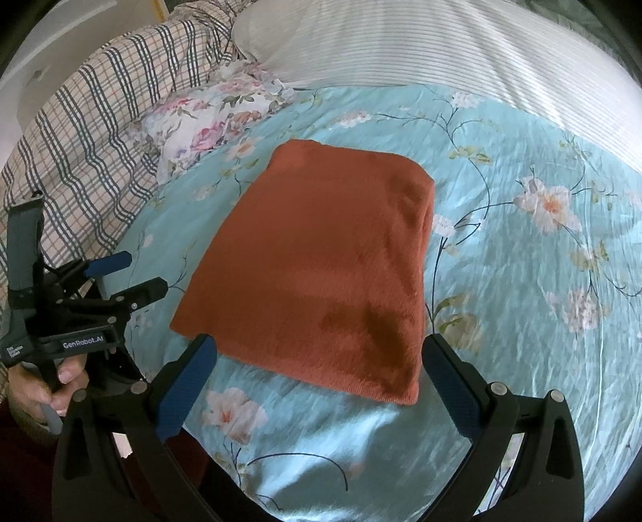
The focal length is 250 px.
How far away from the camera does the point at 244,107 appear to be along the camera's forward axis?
0.524 metres

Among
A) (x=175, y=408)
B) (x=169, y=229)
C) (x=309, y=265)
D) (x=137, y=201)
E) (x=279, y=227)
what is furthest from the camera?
(x=137, y=201)

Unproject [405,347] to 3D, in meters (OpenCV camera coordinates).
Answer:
(0.056, 0.053, 0.147)

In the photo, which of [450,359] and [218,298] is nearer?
[450,359]

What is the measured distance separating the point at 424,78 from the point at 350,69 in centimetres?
18.0

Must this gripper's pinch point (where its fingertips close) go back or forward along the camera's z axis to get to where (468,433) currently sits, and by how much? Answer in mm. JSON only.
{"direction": "back", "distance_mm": 70}

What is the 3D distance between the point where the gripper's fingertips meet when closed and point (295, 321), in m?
0.059

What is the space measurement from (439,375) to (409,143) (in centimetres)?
35.5

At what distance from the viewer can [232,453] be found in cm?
16.2

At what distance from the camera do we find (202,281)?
235 mm

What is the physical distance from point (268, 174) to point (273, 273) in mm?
174

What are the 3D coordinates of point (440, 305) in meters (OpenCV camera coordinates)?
(0.107, 0.035, 0.198)

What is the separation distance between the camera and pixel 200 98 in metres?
0.486

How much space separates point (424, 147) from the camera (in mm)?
322

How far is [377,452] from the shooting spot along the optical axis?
139 mm

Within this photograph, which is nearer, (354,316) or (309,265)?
(354,316)

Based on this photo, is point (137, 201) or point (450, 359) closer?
point (450, 359)

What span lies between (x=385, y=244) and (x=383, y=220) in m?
0.027

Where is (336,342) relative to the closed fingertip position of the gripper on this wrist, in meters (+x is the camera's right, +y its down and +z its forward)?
(0.011, 0.017, 0.039)

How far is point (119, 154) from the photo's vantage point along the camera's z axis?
1.337 feet

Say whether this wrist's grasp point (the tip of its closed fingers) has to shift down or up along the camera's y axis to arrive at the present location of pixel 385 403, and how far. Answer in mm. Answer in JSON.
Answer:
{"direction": "down", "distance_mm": 66}

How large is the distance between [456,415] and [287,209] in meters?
0.239

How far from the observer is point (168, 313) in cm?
26.1

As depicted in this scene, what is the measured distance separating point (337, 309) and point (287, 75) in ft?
2.228

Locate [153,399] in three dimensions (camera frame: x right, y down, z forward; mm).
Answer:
(-55, 44, 59)

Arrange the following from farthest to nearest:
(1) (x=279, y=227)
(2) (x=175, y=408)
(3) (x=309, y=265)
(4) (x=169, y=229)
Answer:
(4) (x=169, y=229) → (1) (x=279, y=227) → (3) (x=309, y=265) → (2) (x=175, y=408)

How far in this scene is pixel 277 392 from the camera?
0.596 ft
